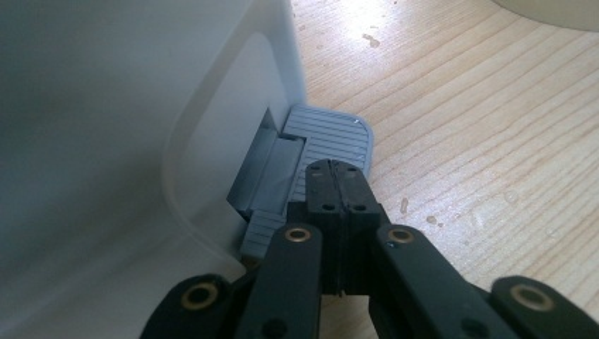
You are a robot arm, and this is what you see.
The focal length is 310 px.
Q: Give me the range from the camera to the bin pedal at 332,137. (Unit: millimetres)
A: roughly 129 mm
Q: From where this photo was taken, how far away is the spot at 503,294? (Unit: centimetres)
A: roughly 5.3 cm
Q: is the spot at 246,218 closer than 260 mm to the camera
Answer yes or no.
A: yes
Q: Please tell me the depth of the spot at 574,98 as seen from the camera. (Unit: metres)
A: roughly 0.131 m
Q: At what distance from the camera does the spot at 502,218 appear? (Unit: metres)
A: roughly 0.111 m
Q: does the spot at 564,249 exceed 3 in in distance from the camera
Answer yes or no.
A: yes
